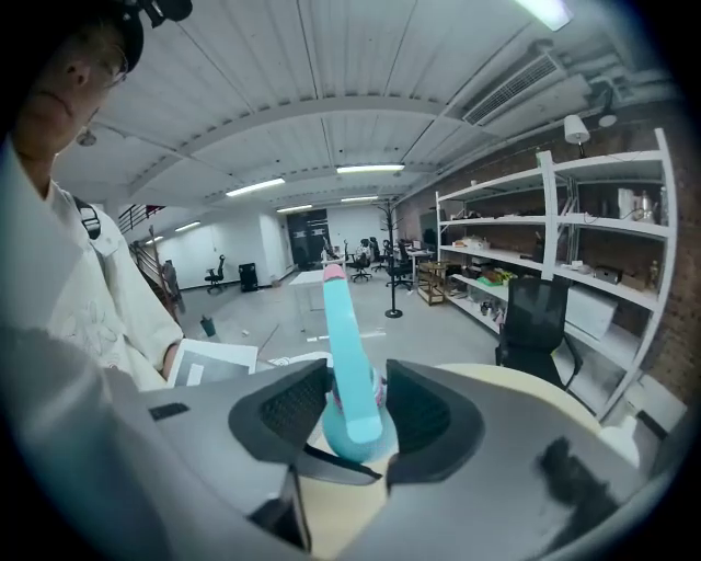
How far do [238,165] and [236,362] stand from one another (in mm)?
3718

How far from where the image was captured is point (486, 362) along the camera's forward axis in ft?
4.614

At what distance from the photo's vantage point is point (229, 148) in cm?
171.9

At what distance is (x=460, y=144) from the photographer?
2.138 meters

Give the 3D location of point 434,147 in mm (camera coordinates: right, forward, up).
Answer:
(1500, 2425, 2516)

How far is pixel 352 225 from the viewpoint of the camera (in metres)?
5.507

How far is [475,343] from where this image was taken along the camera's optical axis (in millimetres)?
1722

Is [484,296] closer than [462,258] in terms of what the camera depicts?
Yes

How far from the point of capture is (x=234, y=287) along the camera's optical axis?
4880mm

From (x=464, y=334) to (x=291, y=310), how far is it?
123.14 inches

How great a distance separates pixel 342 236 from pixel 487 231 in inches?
170.77

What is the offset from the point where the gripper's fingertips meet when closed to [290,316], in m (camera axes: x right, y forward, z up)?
(-1.224, 2.943, -0.624)

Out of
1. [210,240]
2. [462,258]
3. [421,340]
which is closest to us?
[421,340]

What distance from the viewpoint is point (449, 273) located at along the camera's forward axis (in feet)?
9.017

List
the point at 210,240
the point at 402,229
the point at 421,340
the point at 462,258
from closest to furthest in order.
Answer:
the point at 421,340 → the point at 462,258 → the point at 210,240 → the point at 402,229

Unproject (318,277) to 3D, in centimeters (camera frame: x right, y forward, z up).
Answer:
(-56.2, 253.0, 5.3)

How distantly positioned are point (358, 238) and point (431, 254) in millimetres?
2543

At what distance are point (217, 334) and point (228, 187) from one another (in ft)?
10.903

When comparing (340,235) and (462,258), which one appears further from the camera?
(340,235)

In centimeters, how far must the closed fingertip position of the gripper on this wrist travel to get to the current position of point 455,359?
202.1

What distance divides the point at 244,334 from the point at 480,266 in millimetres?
4041

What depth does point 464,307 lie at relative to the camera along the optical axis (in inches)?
89.73

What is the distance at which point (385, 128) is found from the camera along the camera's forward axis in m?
1.942

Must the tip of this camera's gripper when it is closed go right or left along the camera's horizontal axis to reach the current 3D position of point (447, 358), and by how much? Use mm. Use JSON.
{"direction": "right", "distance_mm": 1049}

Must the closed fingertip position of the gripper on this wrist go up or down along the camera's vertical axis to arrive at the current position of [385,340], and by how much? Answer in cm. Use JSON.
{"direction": "down", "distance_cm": 73.7}

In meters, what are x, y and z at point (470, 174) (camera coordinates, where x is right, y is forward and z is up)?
(2.126, 2.353, 1.953)

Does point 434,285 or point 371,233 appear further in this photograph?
point 371,233
